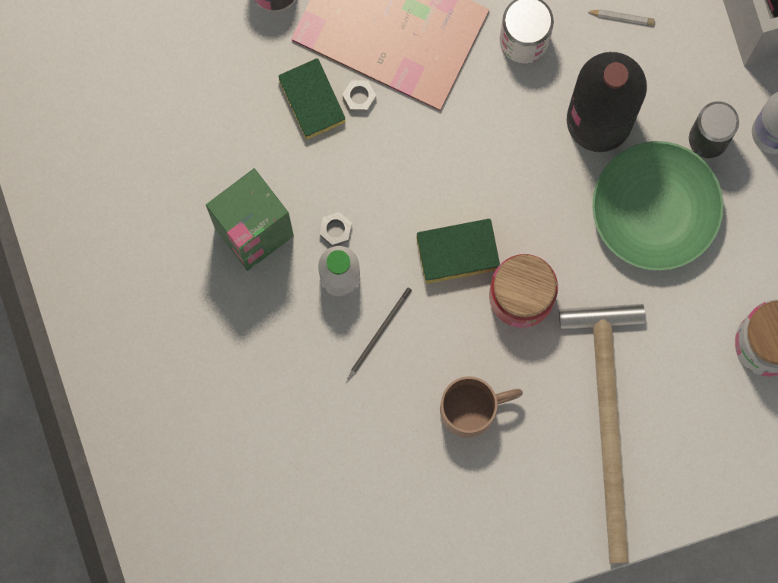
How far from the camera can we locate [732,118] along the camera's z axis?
4.077 meters

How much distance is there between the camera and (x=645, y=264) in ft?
13.637

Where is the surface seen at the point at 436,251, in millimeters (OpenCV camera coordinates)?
(62, -52, 4151)

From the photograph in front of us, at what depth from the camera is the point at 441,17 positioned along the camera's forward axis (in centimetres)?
421.9

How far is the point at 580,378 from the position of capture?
417.1 centimetres

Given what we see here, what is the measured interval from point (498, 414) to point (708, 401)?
275mm

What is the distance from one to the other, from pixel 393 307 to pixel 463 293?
93 millimetres

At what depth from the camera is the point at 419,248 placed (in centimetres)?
415.2

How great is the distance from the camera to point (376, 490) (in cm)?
415.4

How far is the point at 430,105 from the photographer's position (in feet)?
13.829

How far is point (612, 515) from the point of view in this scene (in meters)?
4.125

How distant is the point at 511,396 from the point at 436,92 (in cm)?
42.3

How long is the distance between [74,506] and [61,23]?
0.717 m

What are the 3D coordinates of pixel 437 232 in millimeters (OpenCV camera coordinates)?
(63, -77, 4154)
